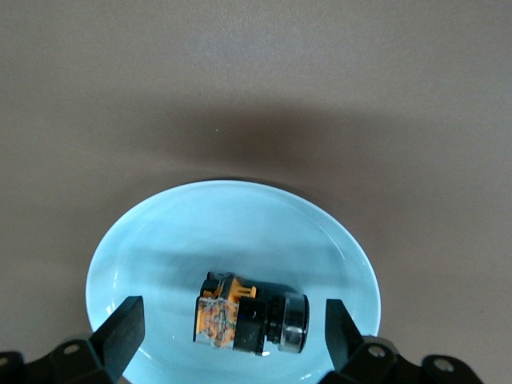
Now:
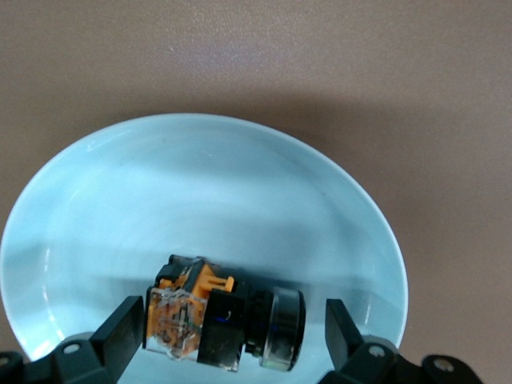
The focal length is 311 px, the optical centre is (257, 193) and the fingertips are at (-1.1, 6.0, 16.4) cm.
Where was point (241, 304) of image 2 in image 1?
[262, 306]
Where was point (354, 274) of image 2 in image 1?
[341, 275]
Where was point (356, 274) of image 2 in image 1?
[342, 275]
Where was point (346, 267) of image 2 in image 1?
[335, 271]
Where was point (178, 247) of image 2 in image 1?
[213, 265]
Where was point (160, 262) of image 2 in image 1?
[199, 277]
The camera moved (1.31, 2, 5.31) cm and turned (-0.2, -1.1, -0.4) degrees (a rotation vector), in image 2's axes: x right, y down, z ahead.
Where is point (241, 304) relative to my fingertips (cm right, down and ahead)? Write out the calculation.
In image 1: (262, 306)
Lens distortion: small
Corrected for the turn = (262, 306) rotated by (0.2, 1.1, 0.4) degrees = (267, 305)
Disparity in x = 267 - 241 = 26 px
Pixels from centre = 267 - 257 = 10 px
Depth = (focal length * move right - pixels from centre * move ahead) / disparity = (311 * 1.31 - 10 * 5.31) / 26 = (407.41 - 53.1) / 26 = 354.31 / 26 = 13.6 cm
Right of the camera = (x - centre x) * depth / focal length = (241 - 257) * 13.6 / 311 = -0.7 cm
Down from the camera = (y - centre y) * depth / focal length = (304 - 193) * 13.6 / 311 = 4.9 cm
From the fingertips = (right, down, depth) - fingertips = (-0.7, 4.9, 13.6) - (-1.1, 6.0, 16.4) = (0.4, -1.1, -2.8) cm
Would the fingertips close on that exact spot? maybe
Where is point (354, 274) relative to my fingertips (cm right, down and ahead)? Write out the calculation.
In image 1: (341, 275)
Lens distortion: small
Corrected for the turn = (341, 275) rotated by (0.2, 1.1, 0.4) degrees = (347, 275)
Disparity in x = 347 - 354 = -7 px, too small to triangulate
Depth: about 14.5 cm
Right of the camera = (x - centre x) * depth / focal length = (354 - 257) * 14.5 / 311 = 4.5 cm
Down from the camera = (y - centre y) * depth / focal length = (274 - 193) * 14.5 / 311 = 3.8 cm
From the fingertips = (right, down, depth) - fingertips = (4.5, 3.8, 14.5) - (-1.1, 6.0, 16.4) = (5.6, -2.2, -1.9) cm
Would the fingertips close on that exact spot? no
